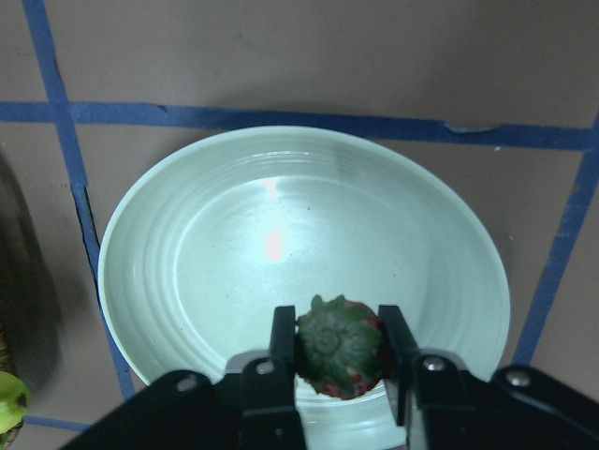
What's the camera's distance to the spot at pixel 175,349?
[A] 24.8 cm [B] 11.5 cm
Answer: A
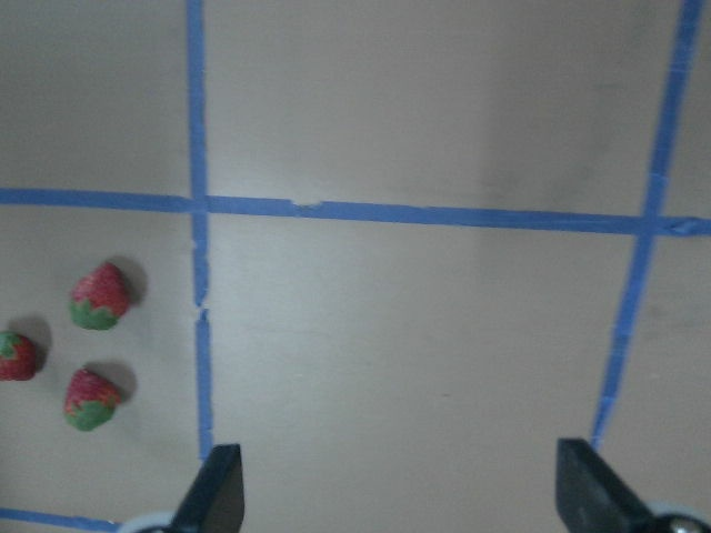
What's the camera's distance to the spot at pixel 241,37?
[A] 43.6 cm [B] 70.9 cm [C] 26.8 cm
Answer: C
